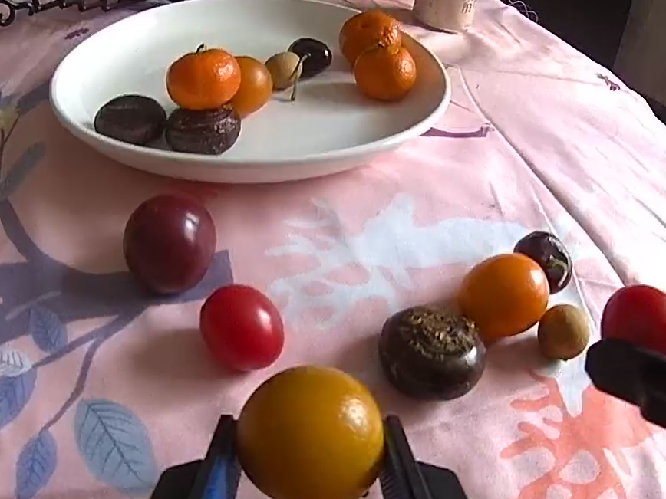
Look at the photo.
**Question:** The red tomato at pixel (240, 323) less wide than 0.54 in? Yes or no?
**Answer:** no

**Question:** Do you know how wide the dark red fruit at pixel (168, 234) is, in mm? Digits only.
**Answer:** 38

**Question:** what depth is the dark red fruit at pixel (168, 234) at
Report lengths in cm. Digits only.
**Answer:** 17.6

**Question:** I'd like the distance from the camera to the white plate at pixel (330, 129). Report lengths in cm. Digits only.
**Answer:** 26.7

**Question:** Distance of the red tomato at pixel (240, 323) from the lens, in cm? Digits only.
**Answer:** 16.3

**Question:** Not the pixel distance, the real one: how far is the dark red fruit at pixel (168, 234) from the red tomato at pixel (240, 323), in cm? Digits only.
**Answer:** 4.7

